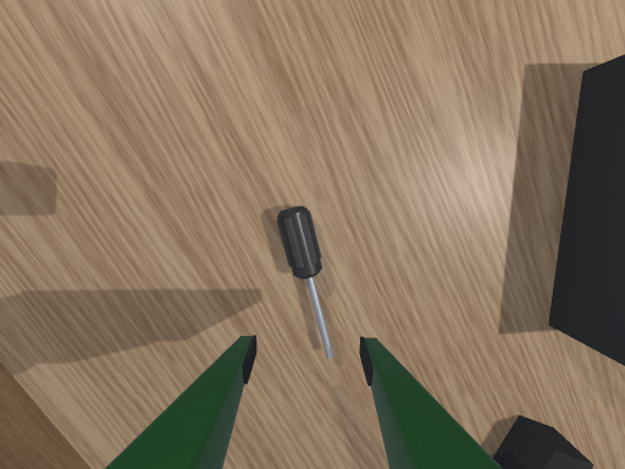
**Question:** Is it the case that the screwdriver at (x=304, y=258) lies farther from the camera than the box at (x=537, y=448)?
**Answer:** no

**Question:** What depth does the camera see the surface at (x=430, y=221) at, in cm? Round it. Just the number.
**Answer:** 20

**Question:** Quick sanity check: the surface at (x=256, y=12) more than 38 centimeters out from the camera?
**Answer:** no

**Question:** What's the camera depth reading for the surface at (x=354, y=252), in cm? Round it. Just the number.
**Answer:** 20

**Question:** What distance separates the surface at (x=430, y=221) from the surface at (x=256, y=12), in cm? Round it. Just the number.
**Answer:** 19

